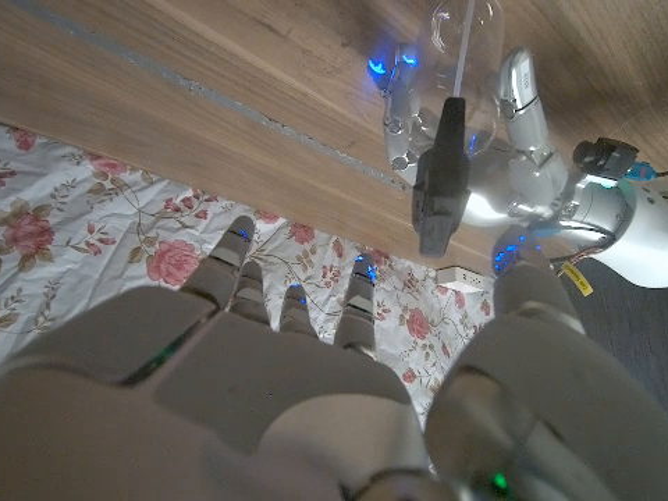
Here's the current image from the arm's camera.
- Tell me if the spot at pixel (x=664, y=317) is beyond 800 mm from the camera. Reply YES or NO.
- YES
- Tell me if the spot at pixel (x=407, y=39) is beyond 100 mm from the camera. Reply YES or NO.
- YES
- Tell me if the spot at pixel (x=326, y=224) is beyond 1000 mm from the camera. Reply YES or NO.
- NO
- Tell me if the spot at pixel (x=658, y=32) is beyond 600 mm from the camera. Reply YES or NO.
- NO
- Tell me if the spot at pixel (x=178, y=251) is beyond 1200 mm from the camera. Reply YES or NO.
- NO
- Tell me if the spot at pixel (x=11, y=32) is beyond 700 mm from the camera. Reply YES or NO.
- NO
